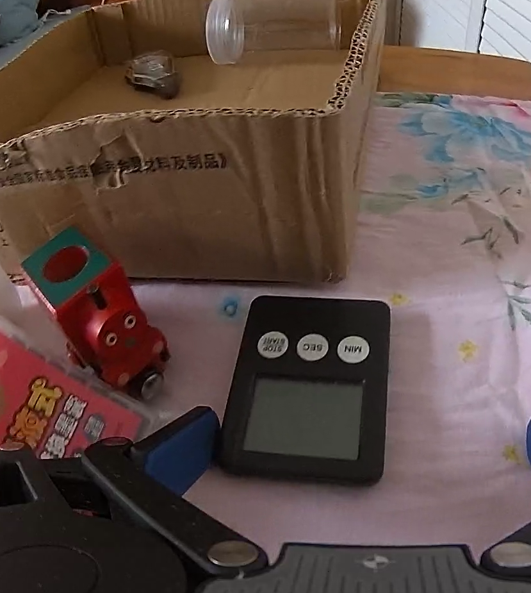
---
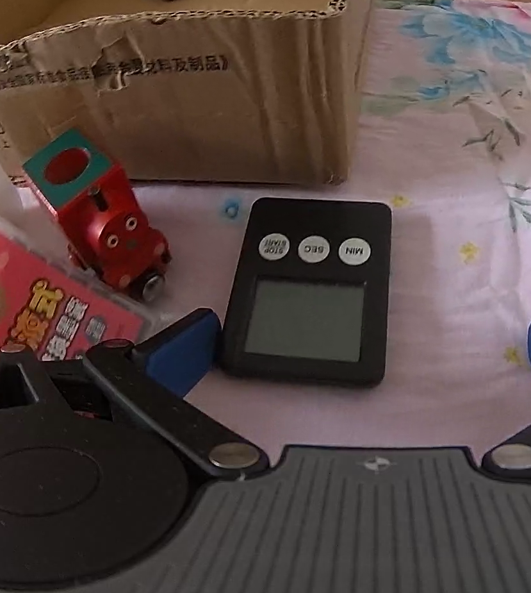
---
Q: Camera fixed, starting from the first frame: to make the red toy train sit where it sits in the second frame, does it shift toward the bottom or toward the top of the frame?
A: toward the top
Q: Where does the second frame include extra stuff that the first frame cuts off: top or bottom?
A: bottom
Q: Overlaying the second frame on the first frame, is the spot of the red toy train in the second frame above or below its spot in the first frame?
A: above
